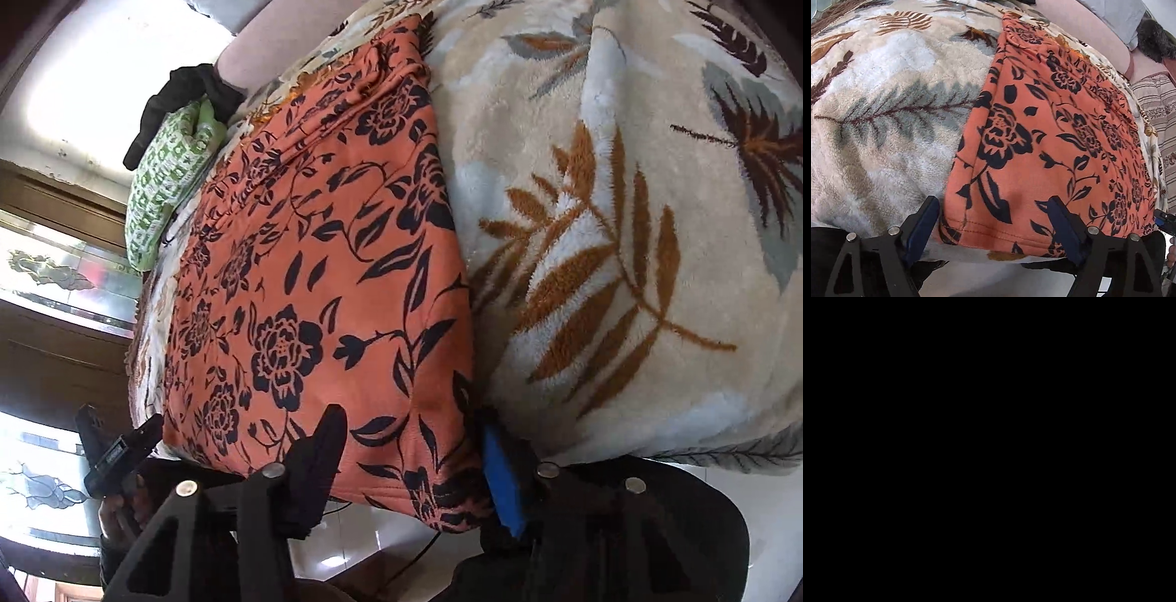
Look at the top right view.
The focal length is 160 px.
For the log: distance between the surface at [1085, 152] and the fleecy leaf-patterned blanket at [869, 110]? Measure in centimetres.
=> 25.0 cm
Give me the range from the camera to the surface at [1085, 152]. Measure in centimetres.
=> 18.9 cm
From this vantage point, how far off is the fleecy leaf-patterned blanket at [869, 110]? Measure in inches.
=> 4.4 in
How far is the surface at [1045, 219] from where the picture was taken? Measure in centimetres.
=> 14.1 cm
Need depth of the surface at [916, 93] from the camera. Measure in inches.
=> 5.4 in
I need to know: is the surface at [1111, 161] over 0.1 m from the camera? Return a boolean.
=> true
